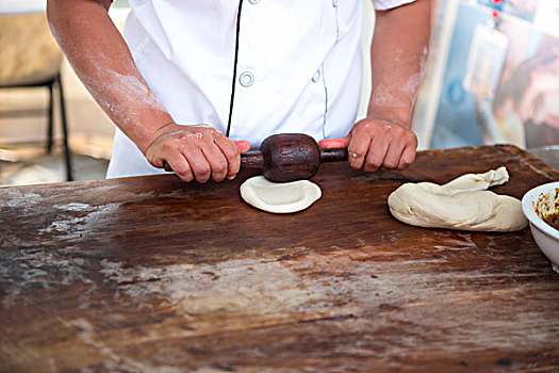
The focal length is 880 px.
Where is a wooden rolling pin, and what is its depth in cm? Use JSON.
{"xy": [289, 157], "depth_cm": 105.0}
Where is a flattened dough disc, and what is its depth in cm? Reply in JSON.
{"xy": [279, 194], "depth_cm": 105.4}
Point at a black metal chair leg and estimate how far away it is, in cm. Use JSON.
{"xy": [65, 131], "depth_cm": 216.3}
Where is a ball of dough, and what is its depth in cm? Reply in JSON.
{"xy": [459, 204], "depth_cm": 101.1}
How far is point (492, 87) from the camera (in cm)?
185.2
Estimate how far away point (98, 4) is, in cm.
107.4
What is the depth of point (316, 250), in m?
0.94
